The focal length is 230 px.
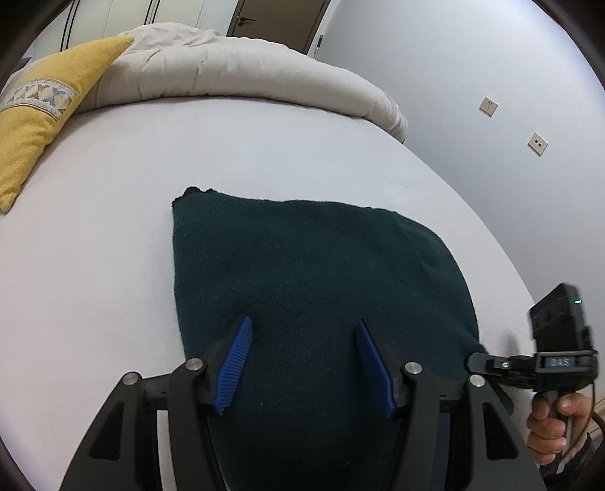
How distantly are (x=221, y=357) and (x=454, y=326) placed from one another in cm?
14.8

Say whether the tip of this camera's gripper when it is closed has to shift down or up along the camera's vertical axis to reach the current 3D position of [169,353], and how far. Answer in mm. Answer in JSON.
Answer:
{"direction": "down", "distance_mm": 22}

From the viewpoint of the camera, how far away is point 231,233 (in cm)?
13.7

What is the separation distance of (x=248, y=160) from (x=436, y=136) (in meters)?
1.303

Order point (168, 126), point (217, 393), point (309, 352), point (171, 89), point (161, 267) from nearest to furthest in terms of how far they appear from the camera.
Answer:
point (217, 393) → point (309, 352) → point (161, 267) → point (168, 126) → point (171, 89)

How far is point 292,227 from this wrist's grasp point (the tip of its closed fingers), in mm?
59

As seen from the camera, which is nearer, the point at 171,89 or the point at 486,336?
the point at 486,336

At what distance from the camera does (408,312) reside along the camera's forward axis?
12.6cm

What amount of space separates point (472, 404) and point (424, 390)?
18mm

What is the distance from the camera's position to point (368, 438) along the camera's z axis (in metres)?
0.079

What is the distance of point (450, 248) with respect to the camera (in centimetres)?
28.3

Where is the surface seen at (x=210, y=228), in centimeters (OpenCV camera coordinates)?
(-5.8, -2.1, 13.9)

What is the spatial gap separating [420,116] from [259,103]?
1.193 metres

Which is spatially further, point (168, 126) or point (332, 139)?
point (332, 139)

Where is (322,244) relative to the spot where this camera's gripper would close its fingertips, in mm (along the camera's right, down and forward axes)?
(13, -45, 11)

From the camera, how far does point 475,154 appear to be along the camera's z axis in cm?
86.5

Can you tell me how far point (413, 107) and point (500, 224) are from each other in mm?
896

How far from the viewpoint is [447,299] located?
143 millimetres

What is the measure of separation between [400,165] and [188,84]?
1.612 ft

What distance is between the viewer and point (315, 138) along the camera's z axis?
0.369 metres

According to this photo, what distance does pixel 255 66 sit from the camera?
0.376 meters

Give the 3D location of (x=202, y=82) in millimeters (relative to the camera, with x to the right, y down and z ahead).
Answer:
(-219, -390, 360)

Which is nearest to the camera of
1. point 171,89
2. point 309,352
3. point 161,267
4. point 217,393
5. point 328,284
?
point 217,393

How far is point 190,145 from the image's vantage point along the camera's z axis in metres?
0.259

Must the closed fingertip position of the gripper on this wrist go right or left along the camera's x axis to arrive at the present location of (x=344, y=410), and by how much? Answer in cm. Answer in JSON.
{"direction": "right", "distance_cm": 1.9}

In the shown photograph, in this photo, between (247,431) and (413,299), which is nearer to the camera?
(247,431)

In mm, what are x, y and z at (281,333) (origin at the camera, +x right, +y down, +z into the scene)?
(-10, 34, 104)
